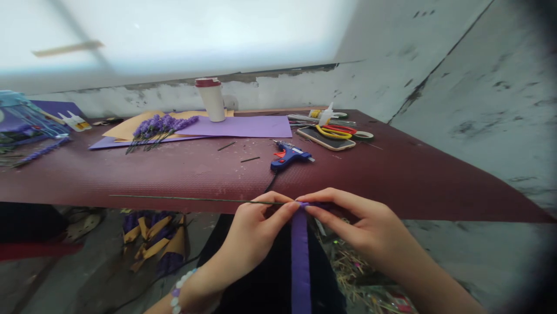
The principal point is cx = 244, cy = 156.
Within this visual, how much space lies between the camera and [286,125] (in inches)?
19.54

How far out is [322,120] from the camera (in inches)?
18.88

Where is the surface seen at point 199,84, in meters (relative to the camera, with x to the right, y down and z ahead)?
(-0.154, -0.328, 0.473)

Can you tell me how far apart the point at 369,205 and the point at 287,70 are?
0.746 metres

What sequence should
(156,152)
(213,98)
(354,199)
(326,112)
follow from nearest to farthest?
(354,199) → (156,152) → (326,112) → (213,98)

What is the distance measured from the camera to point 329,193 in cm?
16.0

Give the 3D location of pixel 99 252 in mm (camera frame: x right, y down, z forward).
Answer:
(-977, 858, 928)

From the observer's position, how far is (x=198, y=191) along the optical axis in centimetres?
27.8

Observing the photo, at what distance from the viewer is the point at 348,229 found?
0.458ft

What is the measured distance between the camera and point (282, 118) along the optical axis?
1.833 feet

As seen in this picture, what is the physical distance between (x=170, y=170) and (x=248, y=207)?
25.6cm

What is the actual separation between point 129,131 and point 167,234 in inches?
33.41

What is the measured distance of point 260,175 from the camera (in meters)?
0.299

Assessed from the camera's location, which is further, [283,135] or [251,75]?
[251,75]

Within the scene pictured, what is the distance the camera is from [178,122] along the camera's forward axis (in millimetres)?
561

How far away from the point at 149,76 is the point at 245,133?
0.608m

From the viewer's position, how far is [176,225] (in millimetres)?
991

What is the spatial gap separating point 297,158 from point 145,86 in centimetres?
83.6

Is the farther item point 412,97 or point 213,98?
point 412,97

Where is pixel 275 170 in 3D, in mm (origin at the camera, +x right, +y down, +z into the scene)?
(64, 39, 290)

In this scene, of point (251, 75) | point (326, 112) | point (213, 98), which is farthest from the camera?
point (251, 75)

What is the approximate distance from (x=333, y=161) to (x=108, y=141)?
707 millimetres

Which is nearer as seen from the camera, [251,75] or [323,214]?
[323,214]
